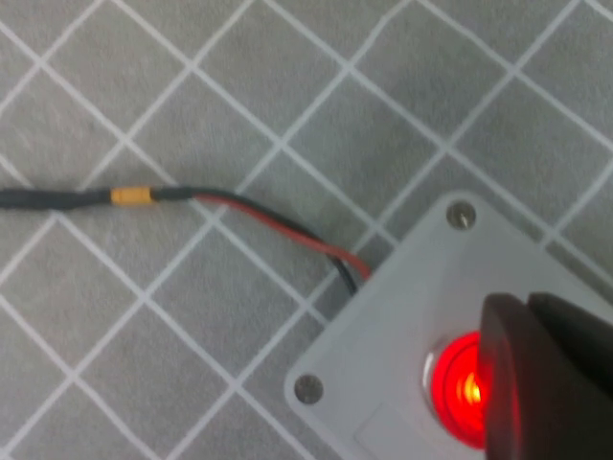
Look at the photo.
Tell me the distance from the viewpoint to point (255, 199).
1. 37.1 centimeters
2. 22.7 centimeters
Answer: 2. 22.7 centimeters
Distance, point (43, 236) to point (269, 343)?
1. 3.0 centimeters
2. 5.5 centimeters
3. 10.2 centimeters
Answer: 3. 10.2 centimeters
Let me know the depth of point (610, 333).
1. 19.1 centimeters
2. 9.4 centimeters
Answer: 2. 9.4 centimeters
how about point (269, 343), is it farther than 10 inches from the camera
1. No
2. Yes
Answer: 1. No
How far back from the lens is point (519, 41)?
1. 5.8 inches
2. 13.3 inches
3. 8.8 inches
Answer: 3. 8.8 inches
